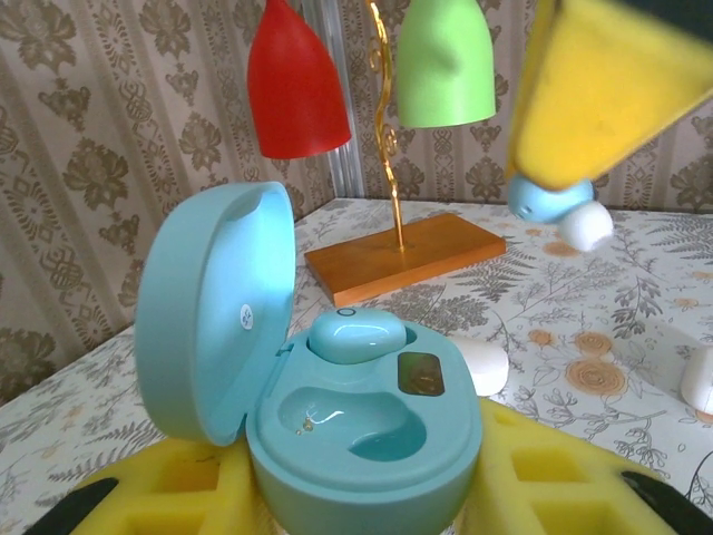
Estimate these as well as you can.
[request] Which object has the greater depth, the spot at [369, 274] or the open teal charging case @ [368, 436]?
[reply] the spot at [369, 274]
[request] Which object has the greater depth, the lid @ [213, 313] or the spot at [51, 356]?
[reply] the spot at [51, 356]
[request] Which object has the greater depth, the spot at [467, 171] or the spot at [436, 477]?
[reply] the spot at [467, 171]
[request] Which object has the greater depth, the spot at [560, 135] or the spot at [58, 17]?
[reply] the spot at [58, 17]
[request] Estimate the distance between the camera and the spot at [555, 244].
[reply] around 510 mm
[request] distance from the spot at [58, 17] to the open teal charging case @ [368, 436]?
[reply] around 509 mm
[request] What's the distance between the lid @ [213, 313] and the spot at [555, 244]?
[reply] around 508 mm
